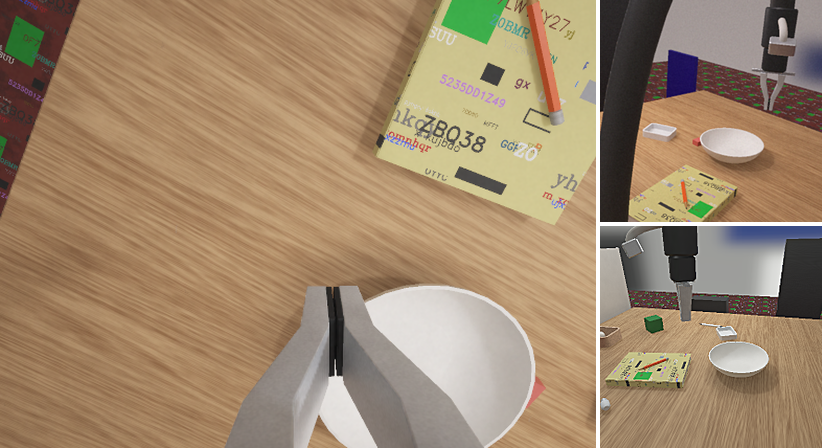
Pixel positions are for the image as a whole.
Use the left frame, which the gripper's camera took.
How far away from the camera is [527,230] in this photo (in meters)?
0.37

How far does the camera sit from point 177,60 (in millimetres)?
335

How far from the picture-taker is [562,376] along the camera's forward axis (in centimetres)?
41.2

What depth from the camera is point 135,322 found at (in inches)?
16.18

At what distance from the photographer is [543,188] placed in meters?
0.33

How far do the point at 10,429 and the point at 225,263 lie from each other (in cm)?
30.7

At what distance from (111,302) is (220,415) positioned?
0.524ft

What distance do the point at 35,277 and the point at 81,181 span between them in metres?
0.11

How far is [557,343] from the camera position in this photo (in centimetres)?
40.1

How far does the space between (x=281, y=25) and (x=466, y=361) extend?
0.34 metres

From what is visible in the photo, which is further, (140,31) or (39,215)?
(39,215)

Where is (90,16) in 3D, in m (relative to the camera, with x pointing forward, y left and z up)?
(0.328, 0.153, 0.153)

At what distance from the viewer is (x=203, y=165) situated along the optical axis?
0.36 m

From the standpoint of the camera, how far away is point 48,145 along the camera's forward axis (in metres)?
0.36

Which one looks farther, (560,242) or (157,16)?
(560,242)

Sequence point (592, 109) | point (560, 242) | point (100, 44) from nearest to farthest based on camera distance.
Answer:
point (592, 109) → point (100, 44) → point (560, 242)

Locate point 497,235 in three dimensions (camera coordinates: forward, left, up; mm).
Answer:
(369, -172, -11)
